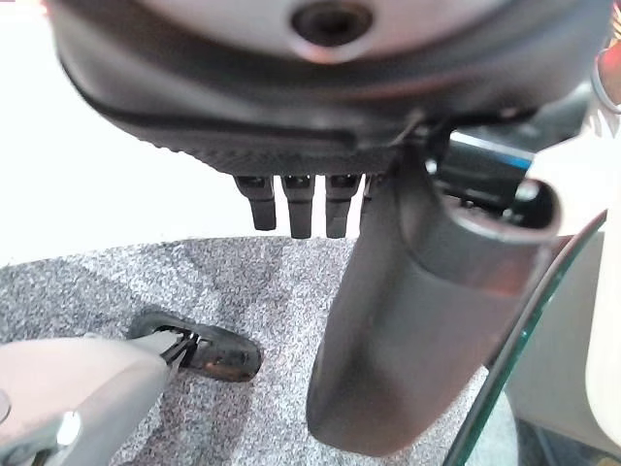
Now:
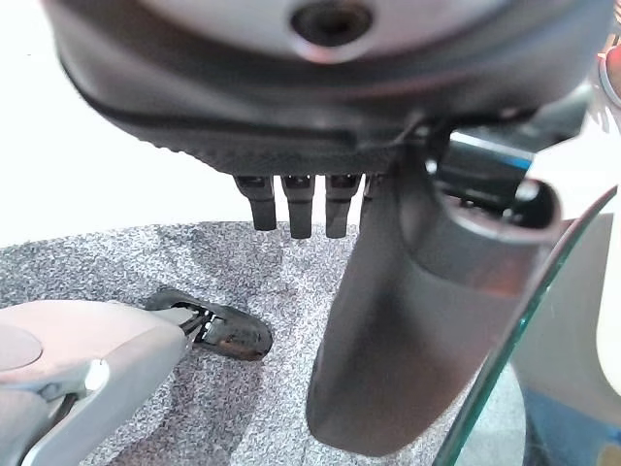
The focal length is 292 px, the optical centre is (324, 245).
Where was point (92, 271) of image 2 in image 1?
[73, 294]
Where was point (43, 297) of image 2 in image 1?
[23, 324]
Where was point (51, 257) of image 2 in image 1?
[31, 281]
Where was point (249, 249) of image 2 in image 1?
[237, 266]
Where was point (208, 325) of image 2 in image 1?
[193, 348]
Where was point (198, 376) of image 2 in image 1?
[184, 400]
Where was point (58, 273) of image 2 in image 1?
[38, 297]
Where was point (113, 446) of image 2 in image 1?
out of view
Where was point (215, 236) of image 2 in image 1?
[201, 254]
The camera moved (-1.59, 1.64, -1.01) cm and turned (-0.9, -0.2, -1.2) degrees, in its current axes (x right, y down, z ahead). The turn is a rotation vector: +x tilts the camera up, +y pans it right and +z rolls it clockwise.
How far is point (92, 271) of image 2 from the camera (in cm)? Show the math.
Same point in image 1: (73, 294)
Lens distortion: small
With the camera's turn undone = (73, 294) rotated by (0.9, 0.2, 1.2) degrees = (74, 284)
Parallax in x = 74 - 92 = -18 px
Pixels from centre = 74 - 324 = -250 px
Depth = (focal length × move right - pixels from centre × move ahead) / parallax = (292 × (-1.59) - (-250) × (-1.01)) / (-18) = (-464.28 - 252.5) / (-18) = -716.78 / (-18) = 39.8 cm
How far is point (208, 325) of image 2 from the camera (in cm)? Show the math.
Same point in image 1: (193, 348)
Lens distortion: small
With the camera's turn undone = (193, 348) rotated by (0.9, 0.2, 1.2) degrees = (193, 340)
Parallax in x = 193 - 208 = -15 px
Pixels from centre = 193 - 324 = -131 px
Depth = (focal length × move right - pixels from centre × move ahead) / parallax = (292 × (-1.59) - (-131) × (-1.01)) / (-15) = (-464.28 - 132.31) / (-15) = -596.59 / (-15) = 39.8 cm
